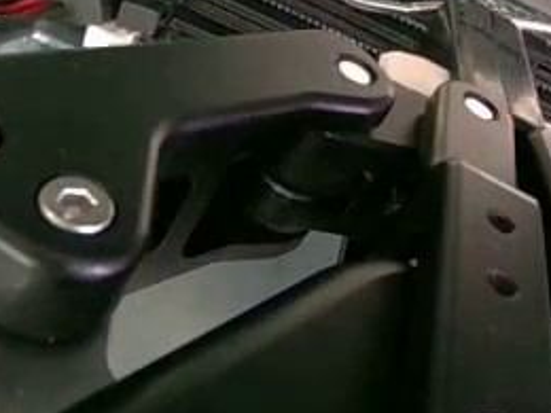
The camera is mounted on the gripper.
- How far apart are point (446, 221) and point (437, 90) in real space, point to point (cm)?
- About 3.6 cm
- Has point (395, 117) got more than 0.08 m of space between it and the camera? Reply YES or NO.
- YES
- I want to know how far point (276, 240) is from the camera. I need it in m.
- About 0.114 m
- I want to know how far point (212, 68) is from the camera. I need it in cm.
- About 10.2 cm
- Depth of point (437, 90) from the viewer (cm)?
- About 12.0 cm
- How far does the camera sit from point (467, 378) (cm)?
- About 7.1 cm
